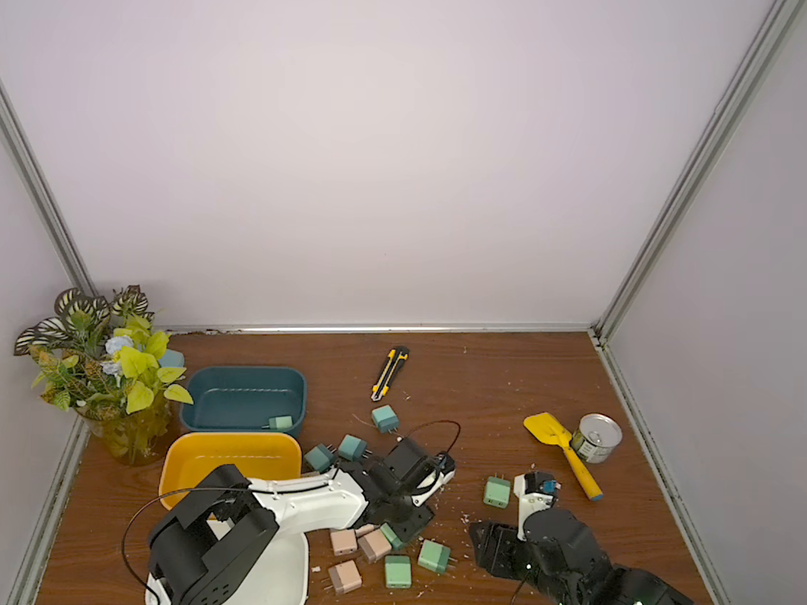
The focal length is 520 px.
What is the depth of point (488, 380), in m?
1.14
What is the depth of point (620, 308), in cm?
117.3
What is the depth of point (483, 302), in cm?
117.3
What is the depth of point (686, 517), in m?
0.98
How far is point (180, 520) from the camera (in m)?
0.53
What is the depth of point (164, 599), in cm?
53.7
